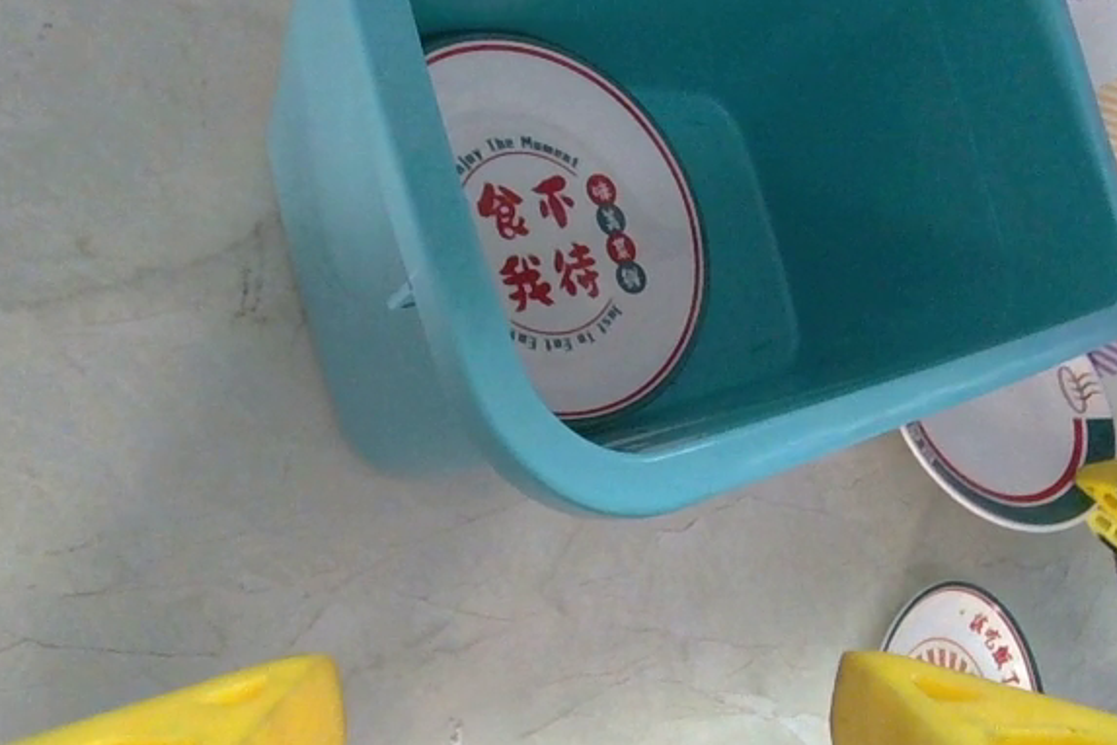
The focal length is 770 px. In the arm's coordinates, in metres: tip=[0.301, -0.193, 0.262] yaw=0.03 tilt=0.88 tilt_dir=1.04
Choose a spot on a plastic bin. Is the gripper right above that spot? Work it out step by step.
Plastic bin: pixel (872, 104)
Going straight down, the gripper lands at: (241, 637)
Offset right in the image ≈ 0.267 m
Offset up in the image ≈ 0.268 m
Image right, in the arm's axes = (cos(yaw), sin(yaw)) = (cos(0.03), sin(0.03)) = (1.000, 0.030)
Image up, in the arm's axes = (-sin(yaw), cos(yaw)) = (-0.030, 1.000)
Move = offset right · image right + offset up · image up = 0.267 · (1.000, 0.030) + 0.268 · (-0.030, 1.000) = (0.259, 0.276) m
Goal = tip + move = (0.301, -0.193) + (0.259, 0.276) = (0.560, 0.083) m
Length of the move = √(0.259² + 0.276²) = 0.378 m
Lined up (within 0.02 m)? 0.378 ≥ 0.02, so no
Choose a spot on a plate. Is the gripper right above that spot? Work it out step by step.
Plate: pixel (581, 205)
Going straight down, the gripper lands at: (241, 637)
Offset right in the image ≈ 0.122 m
Offset up in the image ≈ 0.193 m
Image right, in the arm's axes = (cos(yaw), sin(yaw)) = (cos(0.03), sin(0.03)) = (1.000, 0.030)
Image up, in the arm's axes = (-sin(yaw), cos(yaw)) = (-0.030, 1.000)
Move = offset right · image right + offset up · image up = 0.122 · (1.000, 0.030) + 0.193 · (-0.030, 1.000) = (0.116, 0.197) m
Goal = tip + move = (0.301, -0.193) + (0.116, 0.197) = (0.417, 0.004) m
Length of the move = √(0.116² + 0.197²) = 0.229 m
Lined up (within 0.02 m)? 0.229 ≥ 0.02, so no
